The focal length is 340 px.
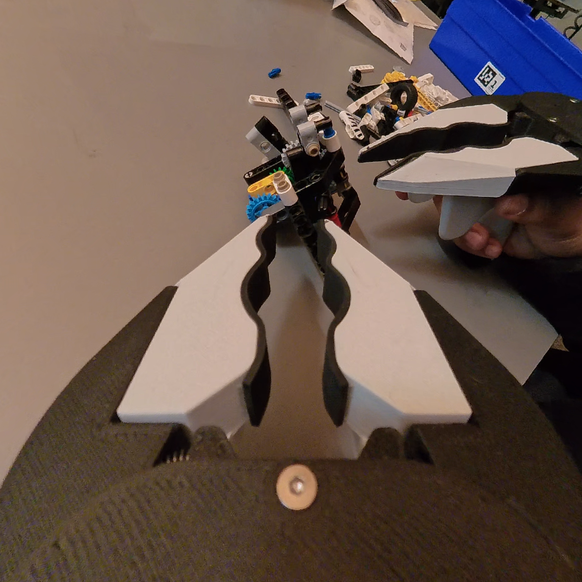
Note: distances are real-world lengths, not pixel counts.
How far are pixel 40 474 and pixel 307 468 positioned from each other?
0.043 meters

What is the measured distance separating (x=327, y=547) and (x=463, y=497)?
0.021 metres

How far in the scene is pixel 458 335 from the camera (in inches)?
3.18

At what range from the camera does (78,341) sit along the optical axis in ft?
0.486

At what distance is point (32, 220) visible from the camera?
0.532 feet

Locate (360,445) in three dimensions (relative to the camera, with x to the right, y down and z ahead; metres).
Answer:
(0.035, 0.073, 0.175)

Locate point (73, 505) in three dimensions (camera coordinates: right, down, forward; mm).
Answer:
(-32, 31, 57)

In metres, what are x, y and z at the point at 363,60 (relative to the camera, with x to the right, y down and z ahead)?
(0.093, -0.296, 0.399)

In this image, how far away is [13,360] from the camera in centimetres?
13.7

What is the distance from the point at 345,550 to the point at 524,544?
0.077 ft

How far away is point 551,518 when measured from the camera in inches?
2.09

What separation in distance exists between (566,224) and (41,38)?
1.185ft

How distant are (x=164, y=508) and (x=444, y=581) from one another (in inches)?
1.47

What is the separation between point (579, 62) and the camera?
514 mm

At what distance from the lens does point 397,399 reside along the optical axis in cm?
6.9

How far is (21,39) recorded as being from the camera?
207mm

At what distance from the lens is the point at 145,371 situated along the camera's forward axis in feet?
0.246
